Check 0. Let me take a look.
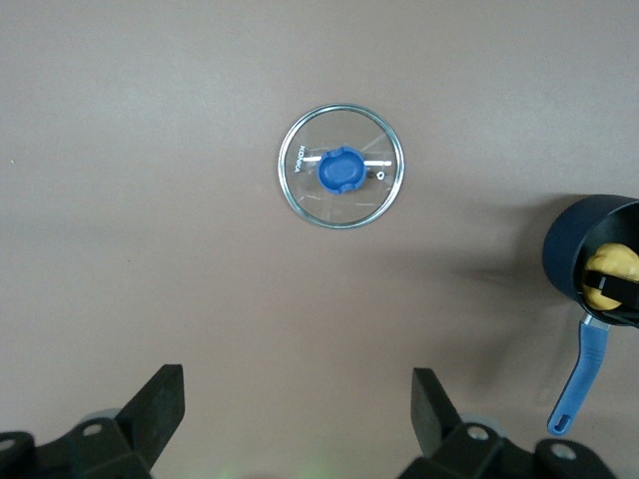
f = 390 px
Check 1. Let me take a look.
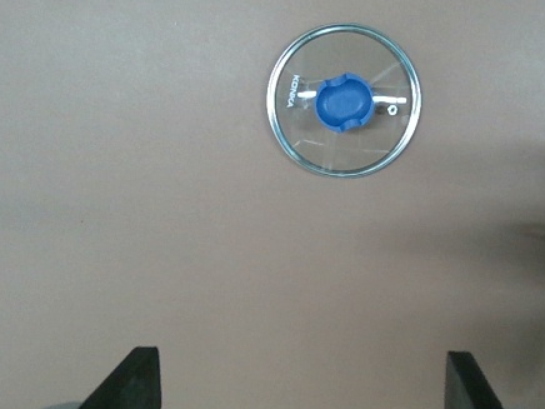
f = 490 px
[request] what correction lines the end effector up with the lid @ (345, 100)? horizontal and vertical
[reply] 22mm to the right, 131mm up
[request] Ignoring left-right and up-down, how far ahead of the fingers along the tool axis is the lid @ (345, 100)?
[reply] 356mm
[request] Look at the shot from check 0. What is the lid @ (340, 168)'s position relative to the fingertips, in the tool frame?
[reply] 33mm to the right, 129mm up, 345mm forward
